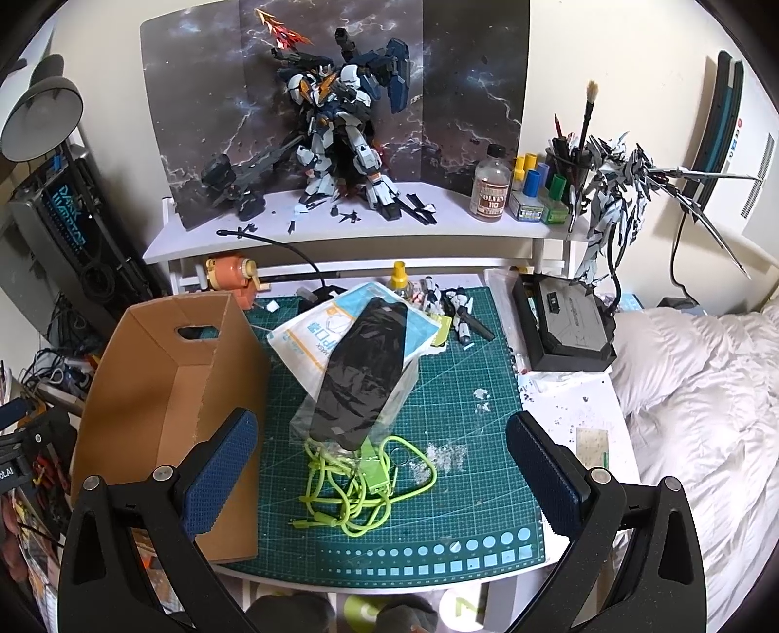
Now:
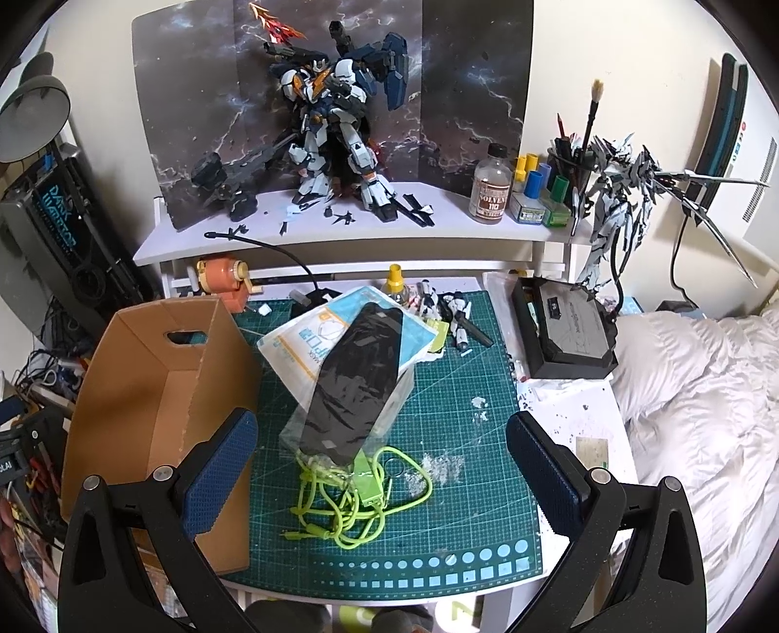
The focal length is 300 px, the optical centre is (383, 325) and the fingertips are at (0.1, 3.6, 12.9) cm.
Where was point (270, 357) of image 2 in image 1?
[280, 350]
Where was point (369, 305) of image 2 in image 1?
[374, 300]
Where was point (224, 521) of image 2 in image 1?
[229, 515]
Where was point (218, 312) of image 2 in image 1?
[230, 306]
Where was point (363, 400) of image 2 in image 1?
[370, 389]
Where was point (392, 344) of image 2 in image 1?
[397, 337]
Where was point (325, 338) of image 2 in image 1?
[333, 331]
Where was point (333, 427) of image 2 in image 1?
[342, 415]
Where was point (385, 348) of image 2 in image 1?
[391, 341]
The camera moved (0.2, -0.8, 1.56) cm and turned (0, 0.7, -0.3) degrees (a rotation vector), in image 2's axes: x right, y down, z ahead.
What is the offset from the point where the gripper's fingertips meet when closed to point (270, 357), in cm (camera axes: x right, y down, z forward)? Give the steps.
In image 1: (280, 350)
Lens distortion: small
Without the rotation = (280, 350) rotated by (0, -0.7, 0.3) degrees = (276, 350)
Shift in y = 350 − 357 = -7 px, too small to triangulate
Depth by eye ≈ 33.3 cm
Right of the camera ≈ -13.2 cm
Down from the camera ≈ 3.8 cm
Offset = (right, down, depth) − fingertips = (-13.2, 3.8, 33.3) − (0.1, 3.6, 12.9) = (-13.3, 0.2, 20.4) cm
Between the fingers? no
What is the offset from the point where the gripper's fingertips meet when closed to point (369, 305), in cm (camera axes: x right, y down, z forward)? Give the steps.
In image 1: (374, 300)
Lens distortion: small
Without the rotation = (374, 300) rotated by (0, -0.7, 0.3) degrees = (370, 300)
Shift in y = 300 − 305 = -5 px, too small to triangulate
Depth by eye ≈ 38.3 cm
Right of the camera = (x − centre x) × depth ÷ focal length = (369 − 383) × 38.3 ÷ 300 = -1.8 cm
Down from the camera = (y − centre y) × depth ÷ focal length = (305 − 325) × 38.3 ÷ 300 = -2.6 cm
Offset = (right, down, depth) − fingertips = (-1.8, -2.6, 38.3) − (0.1, 3.6, 12.9) = (-1.9, -6.2, 25.4) cm
Between the fingers? no
